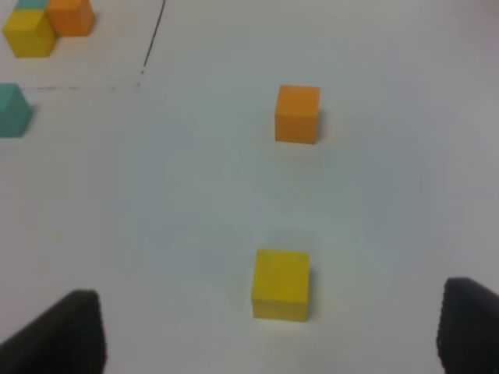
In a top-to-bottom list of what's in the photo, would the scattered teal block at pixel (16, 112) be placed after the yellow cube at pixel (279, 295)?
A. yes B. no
B.
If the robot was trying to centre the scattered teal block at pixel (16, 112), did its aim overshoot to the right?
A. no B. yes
B.
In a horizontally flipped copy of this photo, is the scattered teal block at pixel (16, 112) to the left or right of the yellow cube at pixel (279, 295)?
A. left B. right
B.
